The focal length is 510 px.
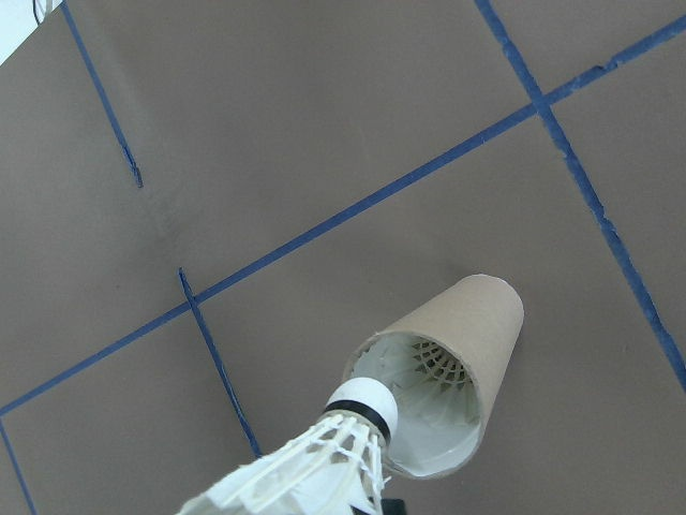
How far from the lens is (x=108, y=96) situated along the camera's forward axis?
57.7 cm

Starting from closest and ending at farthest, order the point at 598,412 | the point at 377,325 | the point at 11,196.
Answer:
the point at 598,412 < the point at 377,325 < the point at 11,196

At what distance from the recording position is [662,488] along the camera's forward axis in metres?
0.388

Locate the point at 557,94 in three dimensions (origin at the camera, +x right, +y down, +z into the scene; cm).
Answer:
(16.9, -13.4, 39.4)

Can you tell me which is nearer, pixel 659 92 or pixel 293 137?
pixel 659 92

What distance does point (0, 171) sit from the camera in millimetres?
663

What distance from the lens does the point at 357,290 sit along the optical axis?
0.476 metres

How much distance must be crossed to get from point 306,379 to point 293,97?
0.277 m

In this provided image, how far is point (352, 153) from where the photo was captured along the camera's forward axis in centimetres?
46.6

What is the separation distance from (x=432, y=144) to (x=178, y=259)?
302 millimetres

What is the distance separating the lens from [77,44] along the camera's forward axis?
1.937ft

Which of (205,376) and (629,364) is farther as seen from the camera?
(205,376)

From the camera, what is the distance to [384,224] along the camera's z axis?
0.460 metres

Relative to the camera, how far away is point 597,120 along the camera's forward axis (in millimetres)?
385

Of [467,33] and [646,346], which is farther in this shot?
[467,33]

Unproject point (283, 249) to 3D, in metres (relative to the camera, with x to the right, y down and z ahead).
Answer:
(-0.059, -0.017, 0.504)

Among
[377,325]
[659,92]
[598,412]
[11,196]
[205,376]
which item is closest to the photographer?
[659,92]

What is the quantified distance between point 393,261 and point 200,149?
24.1 centimetres

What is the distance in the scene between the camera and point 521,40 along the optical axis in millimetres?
401

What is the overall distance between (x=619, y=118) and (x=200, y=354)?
0.456 meters

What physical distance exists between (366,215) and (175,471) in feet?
1.244

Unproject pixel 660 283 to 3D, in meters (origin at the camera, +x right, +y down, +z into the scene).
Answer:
(0.239, 0.013, 0.377)

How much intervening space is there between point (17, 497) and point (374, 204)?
0.671 m
